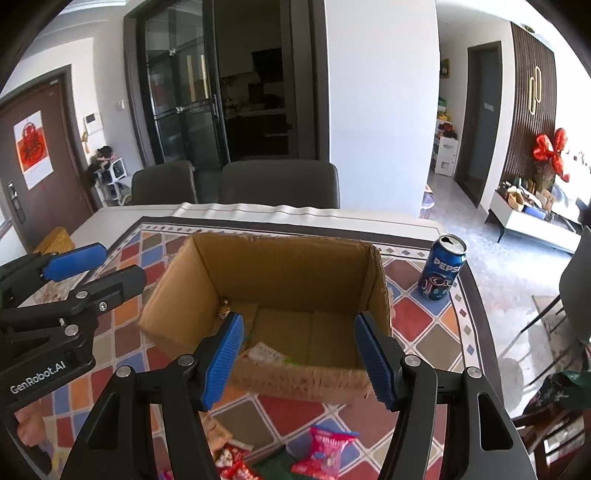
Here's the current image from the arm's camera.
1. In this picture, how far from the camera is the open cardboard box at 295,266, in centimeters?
Approx. 28.0 centimeters.
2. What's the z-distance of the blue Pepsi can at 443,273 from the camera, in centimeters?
Approx. 30.7 centimeters.
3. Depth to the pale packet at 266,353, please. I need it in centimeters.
Approx. 27.6 centimeters.
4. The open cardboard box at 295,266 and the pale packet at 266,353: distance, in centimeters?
Approx. 12.1 centimeters.
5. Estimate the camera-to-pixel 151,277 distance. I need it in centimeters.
Approx. 43.3 centimeters.
